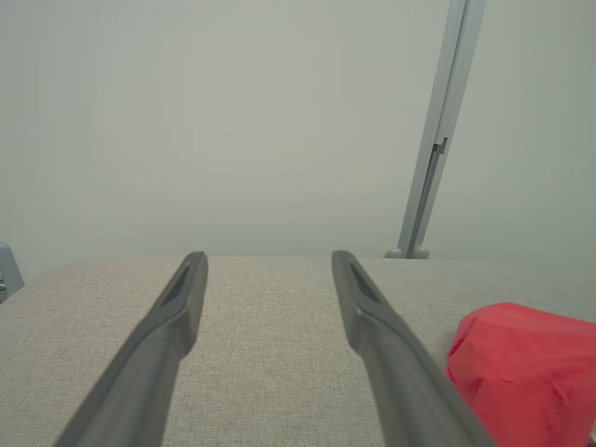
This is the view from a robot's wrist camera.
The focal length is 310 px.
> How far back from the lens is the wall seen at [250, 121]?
64.5cm
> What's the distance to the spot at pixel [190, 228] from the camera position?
72.3cm
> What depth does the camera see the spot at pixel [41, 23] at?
53.7cm
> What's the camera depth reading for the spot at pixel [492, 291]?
39.2cm
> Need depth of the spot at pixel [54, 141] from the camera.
61.9cm
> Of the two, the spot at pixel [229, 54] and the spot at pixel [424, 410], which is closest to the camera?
The spot at pixel [424, 410]
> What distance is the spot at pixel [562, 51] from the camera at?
64.3cm
